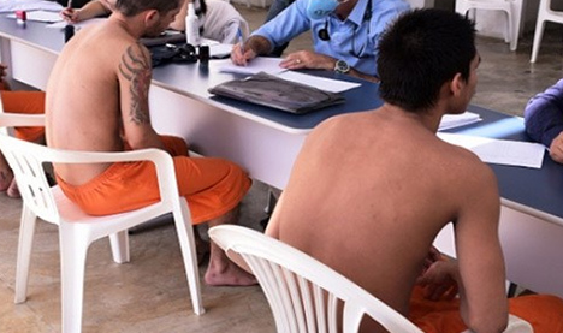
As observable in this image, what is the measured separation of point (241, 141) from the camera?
3160mm

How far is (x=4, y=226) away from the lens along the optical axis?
3.62 m

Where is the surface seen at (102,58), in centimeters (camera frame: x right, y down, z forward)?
(-57, -34, 270)

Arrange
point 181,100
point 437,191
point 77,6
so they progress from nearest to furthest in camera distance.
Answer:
point 437,191, point 181,100, point 77,6

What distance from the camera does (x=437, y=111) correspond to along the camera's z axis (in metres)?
1.79

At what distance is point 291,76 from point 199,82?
0.35 metres

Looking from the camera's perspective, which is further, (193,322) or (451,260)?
(193,322)

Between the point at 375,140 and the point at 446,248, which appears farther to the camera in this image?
the point at 446,248

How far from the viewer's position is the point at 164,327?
2.87 metres

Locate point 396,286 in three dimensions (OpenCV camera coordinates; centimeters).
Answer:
(23, 24, 176)

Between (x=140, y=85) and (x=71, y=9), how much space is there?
72.4 inches

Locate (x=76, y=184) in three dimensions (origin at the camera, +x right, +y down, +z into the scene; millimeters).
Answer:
(-669, 59, 2799)

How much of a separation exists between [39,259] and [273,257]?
1888 mm

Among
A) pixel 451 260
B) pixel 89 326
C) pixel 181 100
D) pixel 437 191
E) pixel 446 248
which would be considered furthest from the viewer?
pixel 181 100

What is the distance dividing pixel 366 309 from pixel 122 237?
1.83 metres

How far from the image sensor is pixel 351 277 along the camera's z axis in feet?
5.72

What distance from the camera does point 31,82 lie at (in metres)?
4.34

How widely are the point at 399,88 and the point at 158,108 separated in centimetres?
190

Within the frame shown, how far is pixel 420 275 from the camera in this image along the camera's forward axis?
79.8 inches

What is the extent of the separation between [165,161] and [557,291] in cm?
122

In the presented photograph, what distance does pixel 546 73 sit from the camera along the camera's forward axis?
6.57 metres

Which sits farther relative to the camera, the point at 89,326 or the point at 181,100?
the point at 181,100

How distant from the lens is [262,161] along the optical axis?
3101 mm
